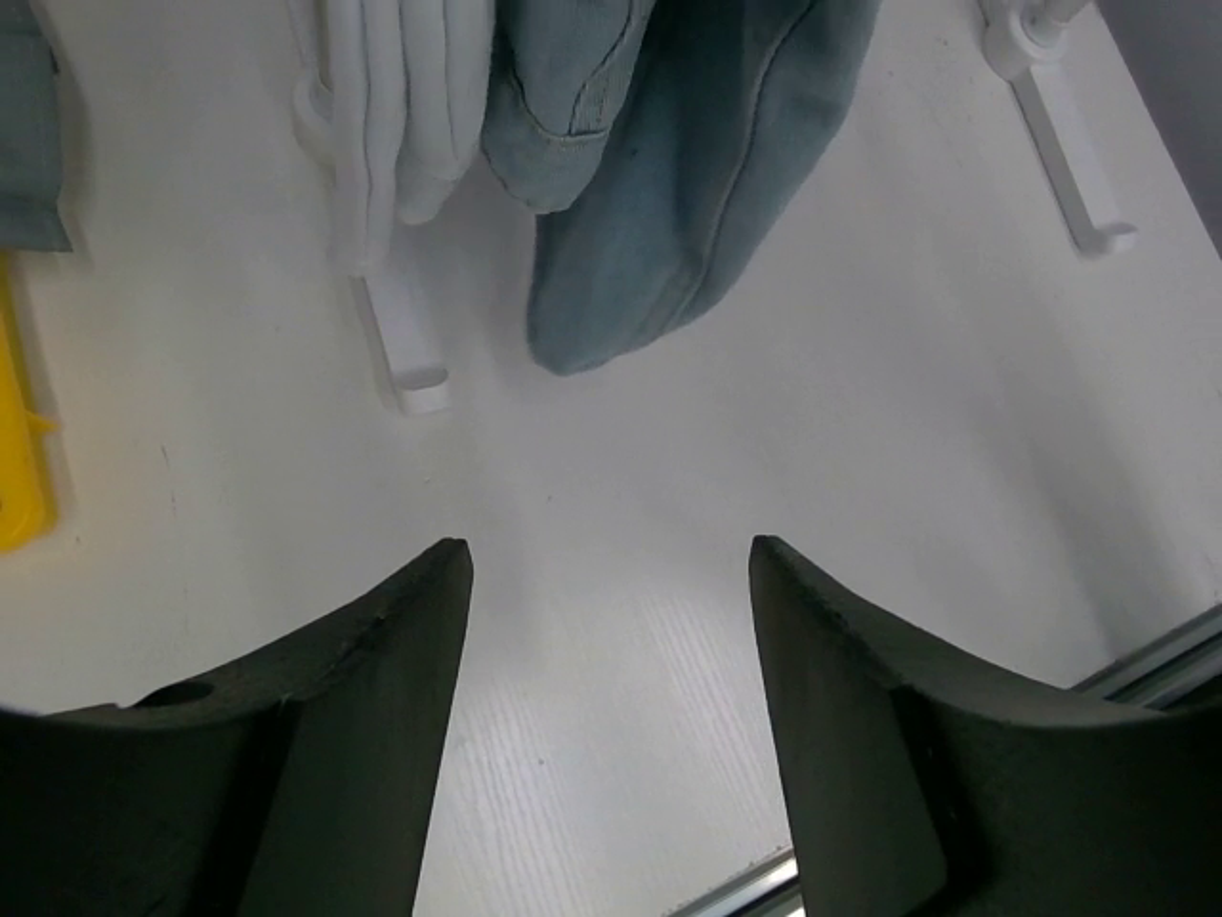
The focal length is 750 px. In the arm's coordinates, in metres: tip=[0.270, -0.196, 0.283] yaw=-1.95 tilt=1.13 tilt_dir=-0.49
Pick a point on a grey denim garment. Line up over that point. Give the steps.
Grey denim garment: at (31, 224)
Where the gripper would land: (489, 603)
Gap right in the image ≈ -0.219 m
Gap up in the image ≈ 0.166 m
Image right, in the arm's axes = (cos(yaw), sin(yaw)) = (cos(-1.95), sin(-1.95)) = (-0.370, -0.929)
Image up, in the arm's axes = (-sin(yaw), cos(yaw)) = (0.929, -0.370)
Move = gap right · image right + gap up · image up = -0.219 · (-0.370, -0.929) + 0.166 · (0.929, -0.370) = (0.235, 0.142) m
Target = tip + move = (0.270, -0.196) + (0.235, 0.142) = (0.505, -0.054) m
Length of the move = √(0.235² + 0.142²) = 0.275 m
Already lined up (within 0.02 m)? 0.275 ≥ 0.02, so no
